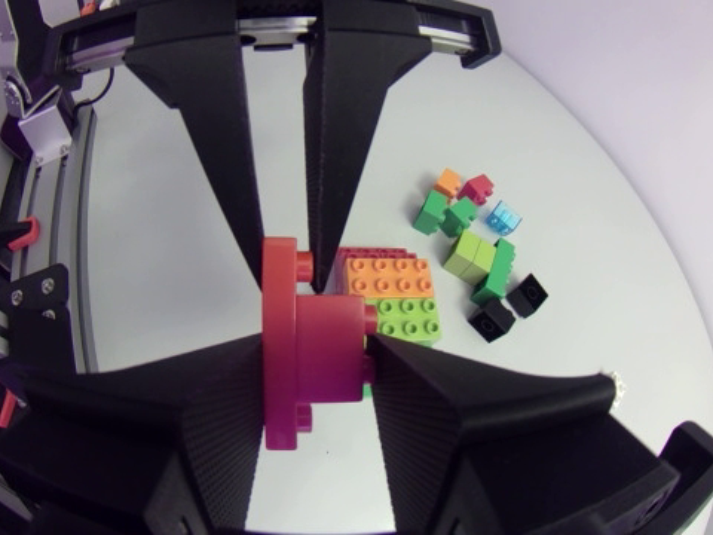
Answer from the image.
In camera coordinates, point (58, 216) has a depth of 232 mm.
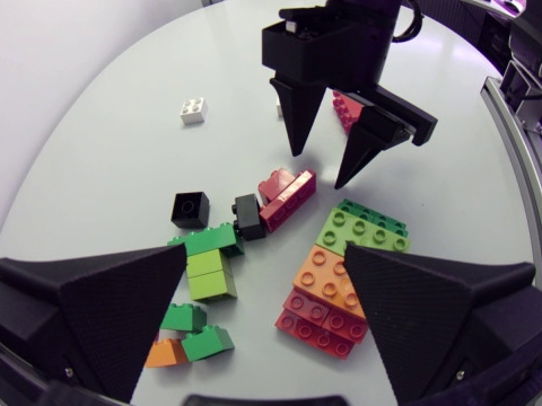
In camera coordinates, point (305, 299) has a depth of 172 mm.
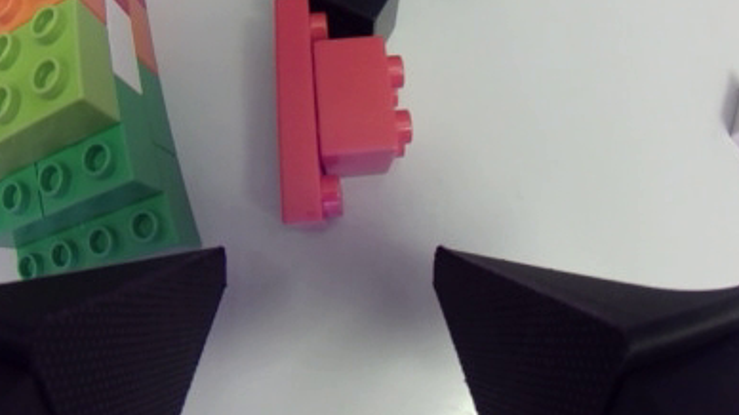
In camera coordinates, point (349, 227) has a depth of 132 mm.
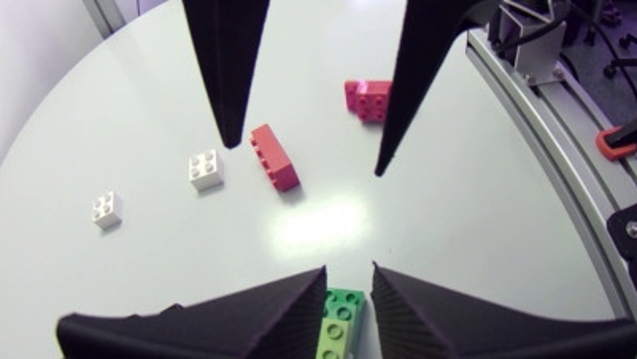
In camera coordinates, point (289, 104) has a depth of 409 mm.
